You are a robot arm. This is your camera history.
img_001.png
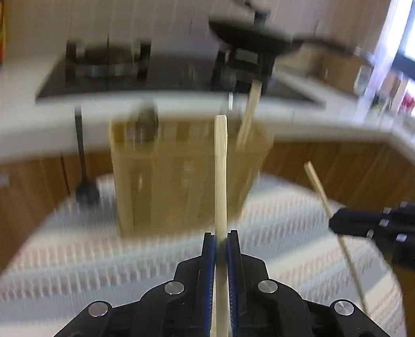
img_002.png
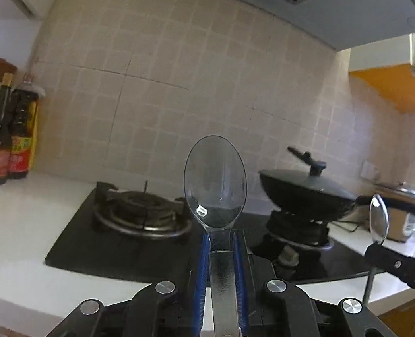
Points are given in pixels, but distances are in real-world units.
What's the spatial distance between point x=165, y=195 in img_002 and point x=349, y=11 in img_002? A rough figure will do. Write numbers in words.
ninety-one centimetres
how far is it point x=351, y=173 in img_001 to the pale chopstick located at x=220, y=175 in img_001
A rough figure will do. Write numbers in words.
eighty-eight centimetres
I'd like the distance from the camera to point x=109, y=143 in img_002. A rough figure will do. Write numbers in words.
seventy-three centimetres
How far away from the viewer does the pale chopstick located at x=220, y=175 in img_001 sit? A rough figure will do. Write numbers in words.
fifteen centimetres
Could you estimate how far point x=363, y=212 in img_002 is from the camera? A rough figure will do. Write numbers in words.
one hundred two centimetres
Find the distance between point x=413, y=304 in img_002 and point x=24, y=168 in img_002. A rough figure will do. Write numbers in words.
one hundred twenty centimetres
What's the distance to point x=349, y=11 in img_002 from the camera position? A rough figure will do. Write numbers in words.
sixty-one centimetres
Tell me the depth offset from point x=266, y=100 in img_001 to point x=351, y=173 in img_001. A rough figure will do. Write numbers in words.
thirty centimetres
